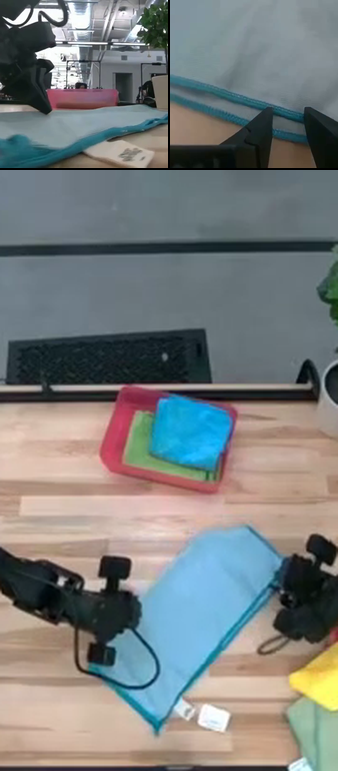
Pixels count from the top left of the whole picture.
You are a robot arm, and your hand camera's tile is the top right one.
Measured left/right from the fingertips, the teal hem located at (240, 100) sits 3.5 centimetres left.
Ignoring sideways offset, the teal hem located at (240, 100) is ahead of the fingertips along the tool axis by 0.6 centimetres.
